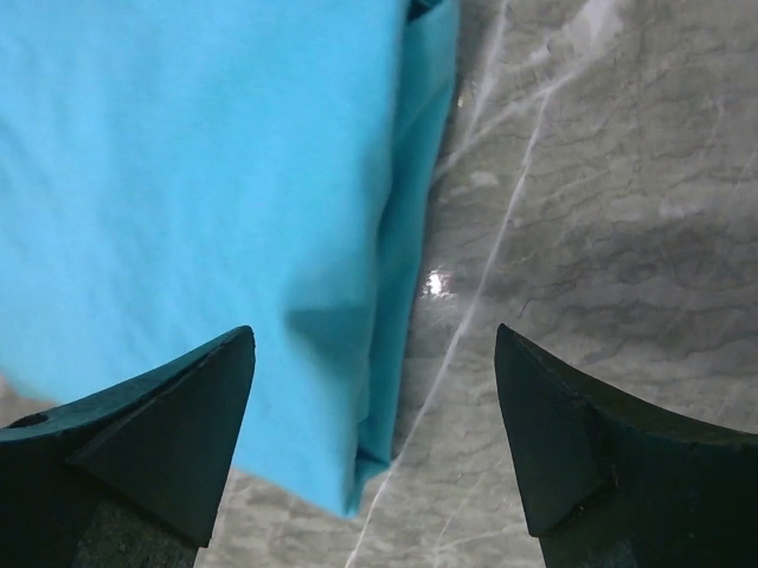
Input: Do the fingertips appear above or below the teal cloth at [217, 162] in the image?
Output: below
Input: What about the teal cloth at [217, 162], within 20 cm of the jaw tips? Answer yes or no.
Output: yes
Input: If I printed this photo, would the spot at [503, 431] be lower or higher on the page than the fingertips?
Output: lower
